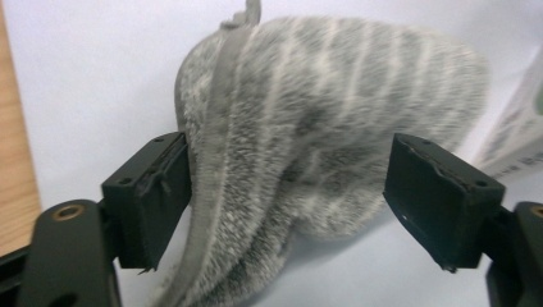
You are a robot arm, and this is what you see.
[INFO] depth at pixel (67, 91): 7.4 inches
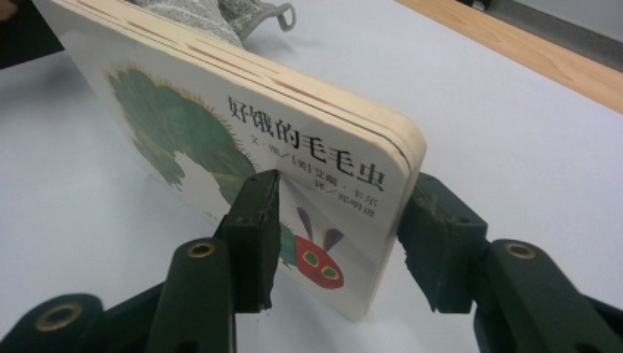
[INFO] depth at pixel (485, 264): 2.7 inches
